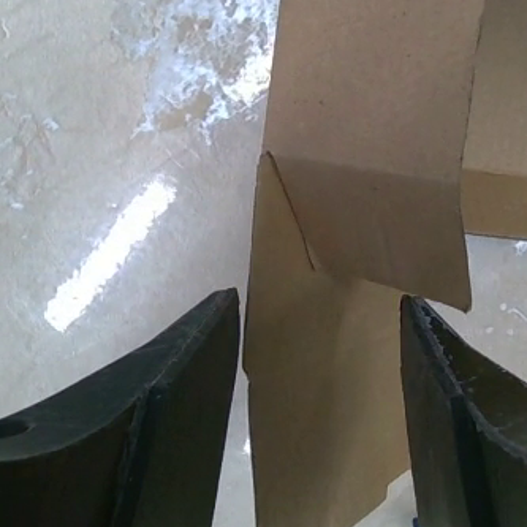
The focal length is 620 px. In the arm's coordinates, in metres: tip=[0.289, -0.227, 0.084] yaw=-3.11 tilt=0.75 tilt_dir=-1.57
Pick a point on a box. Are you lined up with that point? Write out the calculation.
Box: pixel (390, 56)
Where the gripper would land if lowered straight down: (318, 299)
Gap right in the image ~ 0.014 m
Gap up in the image ~ 0.056 m
Image right, in the arm's axes = (cos(yaw), sin(yaw)) = (cos(-3.11), sin(-3.11)) = (-1.000, -0.032)
Image up, in the arm's axes = (-sin(yaw), cos(yaw)) = (0.032, -1.000)
Move = gap right * image right + gap up * image up = 0.014 * (-1.000, -0.032) + 0.056 * (0.032, -1.000) = (-0.012, -0.056) m
Goal = tip + move = (0.289, -0.227) + (-0.012, -0.056) = (0.277, -0.283) m
Length of the move = sqrt((-0.012)**2 + (-0.056)**2) = 0.057 m
Lined up (within 0.02 m)? 0.057 >= 0.02, so no
